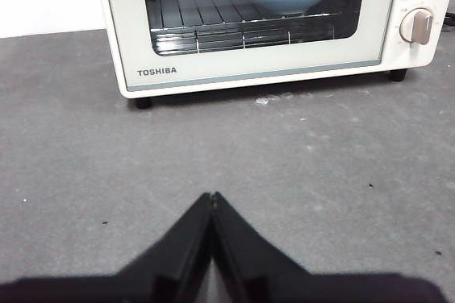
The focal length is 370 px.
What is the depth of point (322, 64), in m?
0.41
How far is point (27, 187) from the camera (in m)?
0.32
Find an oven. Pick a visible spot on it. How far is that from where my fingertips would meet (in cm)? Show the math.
Where the fingertips would meet: at (213, 218), depth: about 12.3 cm
Oven: at (269, 57), depth: about 39.9 cm
Forward = object depth - fingertip depth = 39.9 - 12.3 = 27.6 cm
Right of the fingertips: about 6.2 cm
Down from the fingertips: about -10.9 cm
Straight-line distance = sqrt(forward^2 + right^2 + down^2) = sqrt(27.6^2 + 6.2^2 + (-10.9)^2) = 30.3 cm
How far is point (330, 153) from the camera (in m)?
0.34
